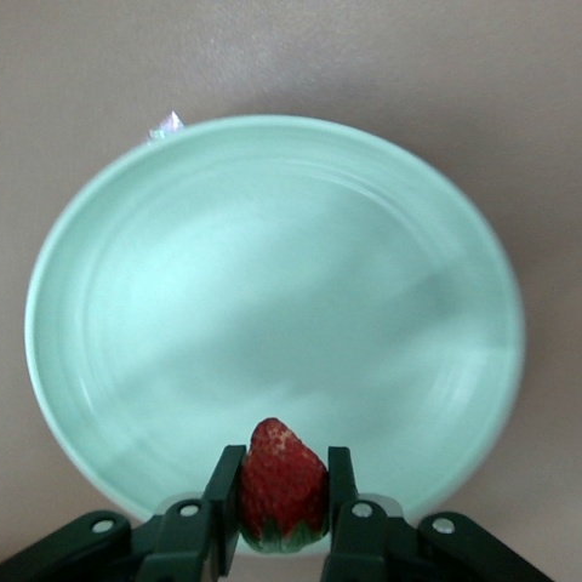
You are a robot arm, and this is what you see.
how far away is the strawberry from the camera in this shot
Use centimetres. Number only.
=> 13
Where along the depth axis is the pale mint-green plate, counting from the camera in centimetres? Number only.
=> 19
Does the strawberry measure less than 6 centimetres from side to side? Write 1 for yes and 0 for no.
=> 1
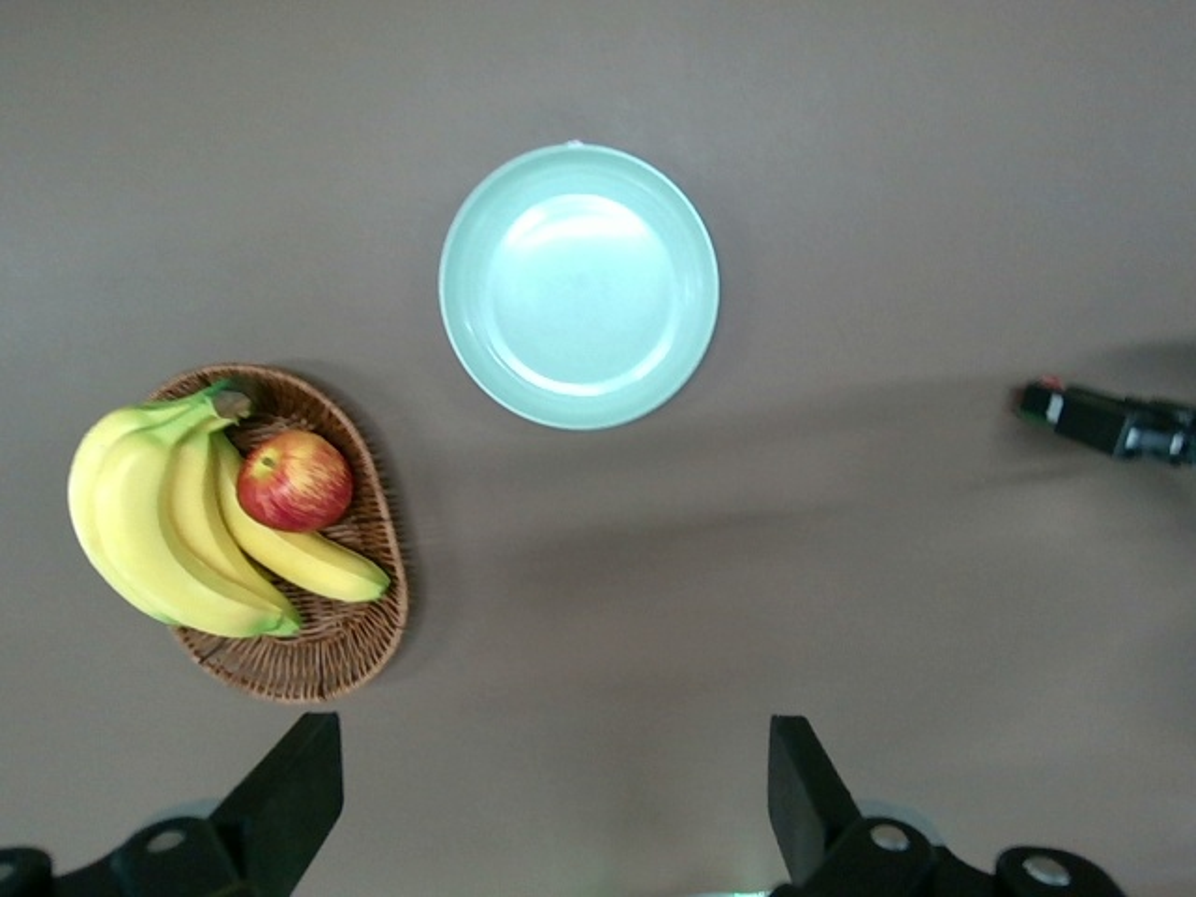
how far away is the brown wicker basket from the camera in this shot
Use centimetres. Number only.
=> 59
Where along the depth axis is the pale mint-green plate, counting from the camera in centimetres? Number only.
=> 53
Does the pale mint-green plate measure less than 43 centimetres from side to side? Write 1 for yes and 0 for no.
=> 1
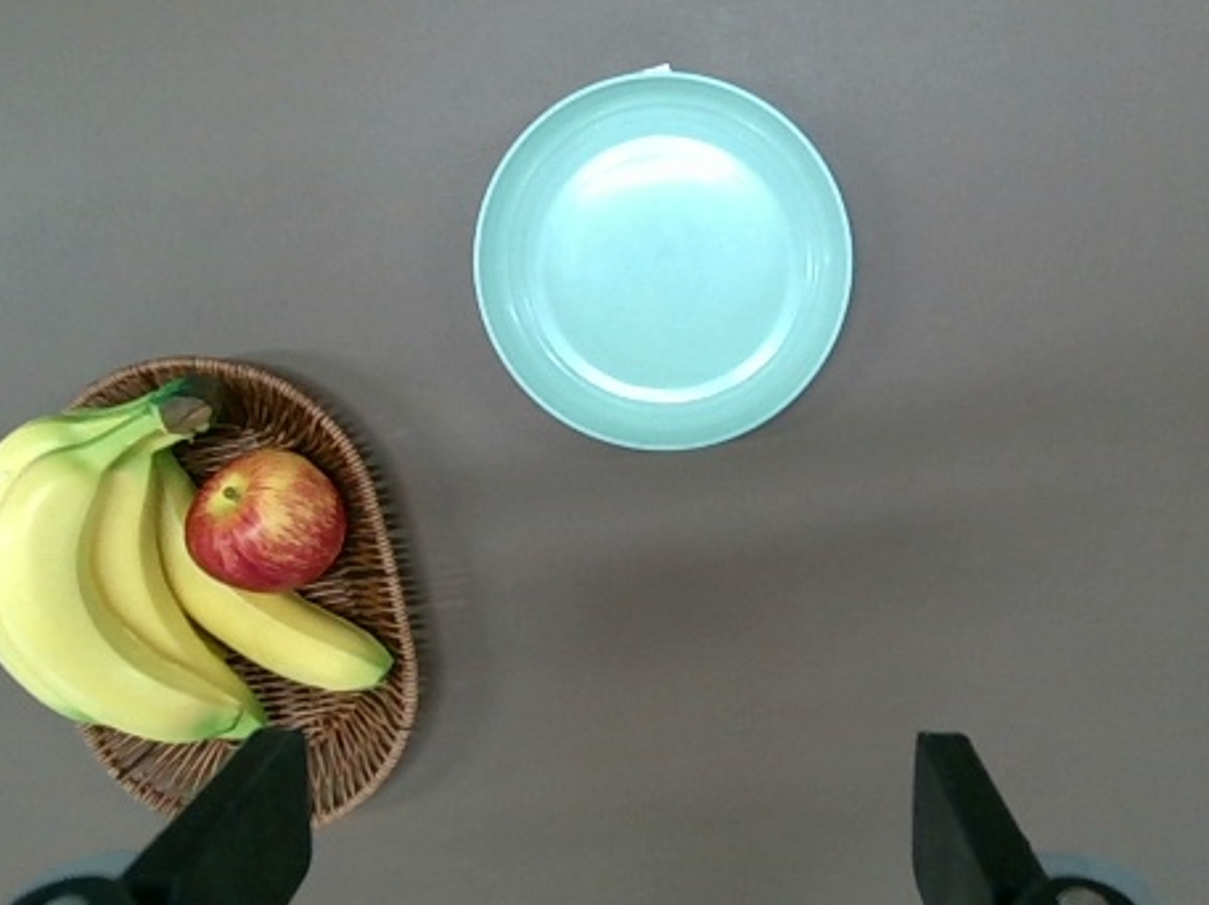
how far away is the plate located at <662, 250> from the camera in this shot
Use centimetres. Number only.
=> 55
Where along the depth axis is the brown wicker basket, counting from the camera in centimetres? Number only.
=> 58
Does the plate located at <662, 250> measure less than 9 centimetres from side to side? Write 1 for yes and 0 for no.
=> 0
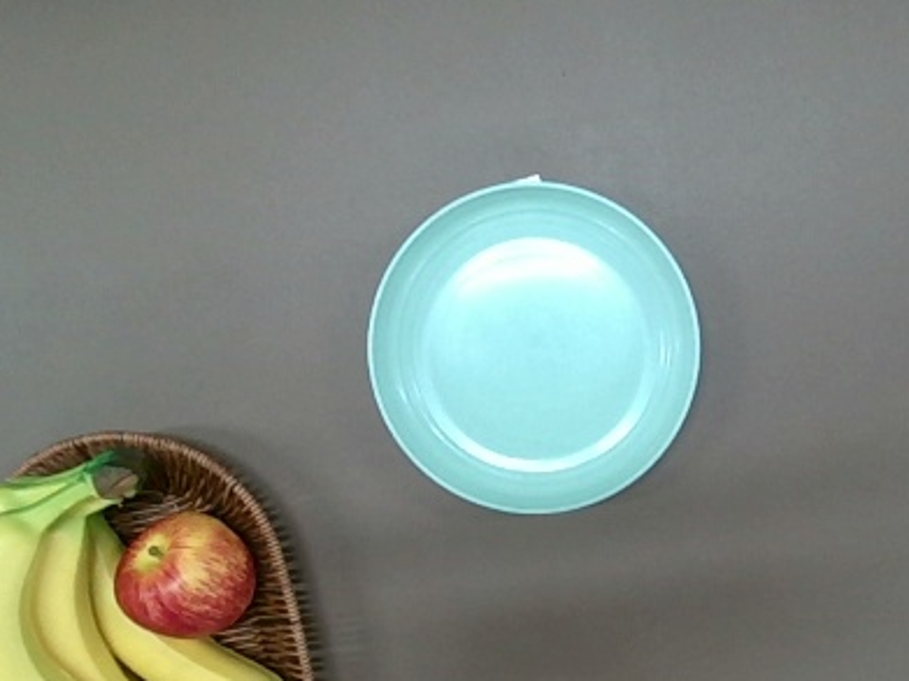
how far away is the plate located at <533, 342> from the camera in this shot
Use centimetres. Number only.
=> 55
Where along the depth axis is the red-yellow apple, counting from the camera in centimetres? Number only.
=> 52
